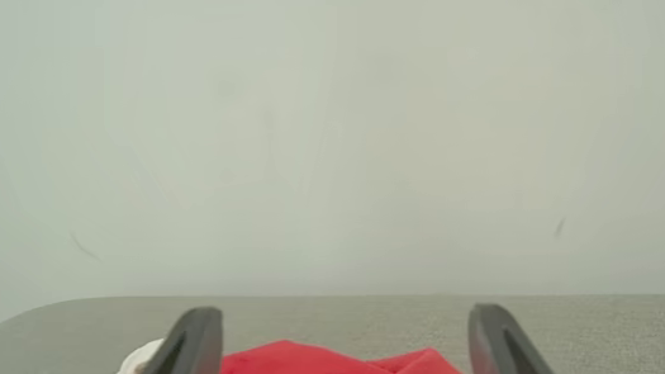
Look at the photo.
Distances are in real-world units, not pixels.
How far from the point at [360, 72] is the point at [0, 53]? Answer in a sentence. In the real scene, the point at [0, 53] and the point at [360, 72] are separated by 41.3 centimetres, point to point.
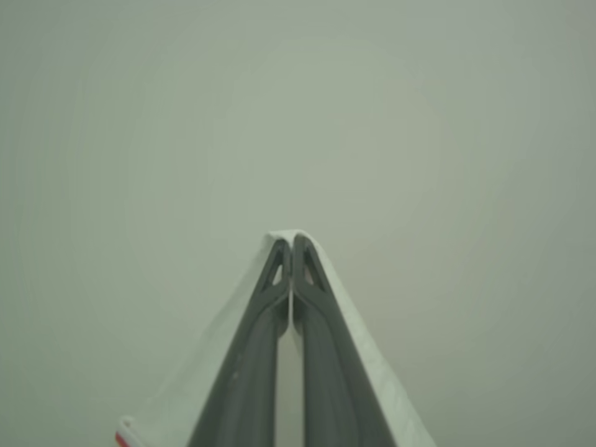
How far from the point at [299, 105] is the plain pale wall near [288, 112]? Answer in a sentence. In the real scene, the plain pale wall near [288, 112] and the point at [299, 105] are separated by 1.9 centimetres, point to point.
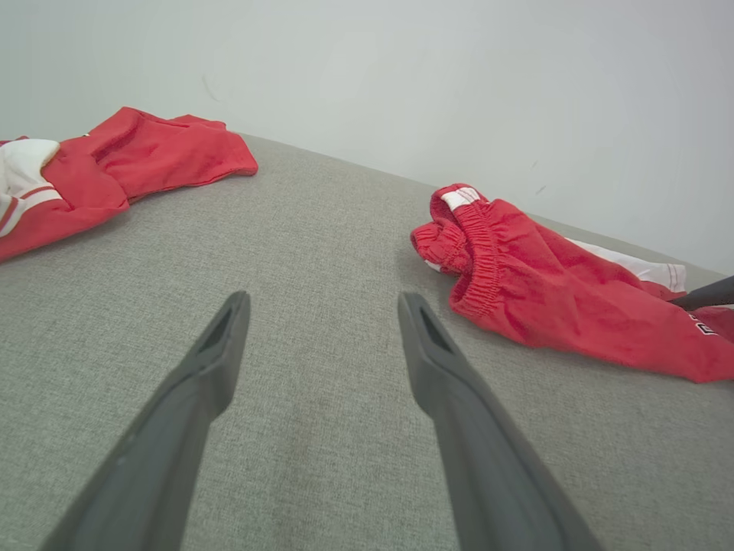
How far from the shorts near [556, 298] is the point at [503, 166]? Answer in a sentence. In the real scene, the point at [503, 166] and the shorts near [556, 298] are separated by 43.1 centimetres, point to point.
